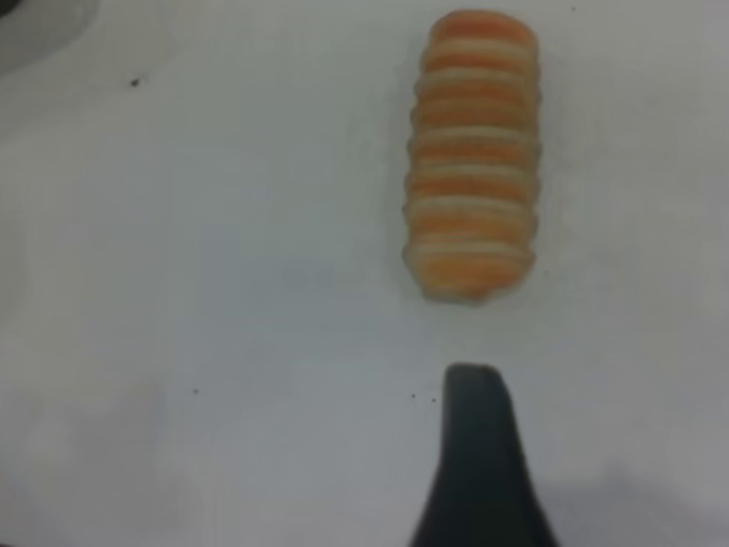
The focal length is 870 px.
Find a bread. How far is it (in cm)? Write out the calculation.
Location: (472, 180)
Edges: (464, 300), (483, 12)
Size in the image = √((483 - 464)² + (300 - 12)²) = 289 px
Physical size ≈ 14.2 cm
Depth = focal length · physical size / size in the image = 870 · 14.2 / 289 = 42.7 cm
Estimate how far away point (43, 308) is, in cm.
44.5
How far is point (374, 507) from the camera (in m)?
0.401
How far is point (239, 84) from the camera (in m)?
0.475
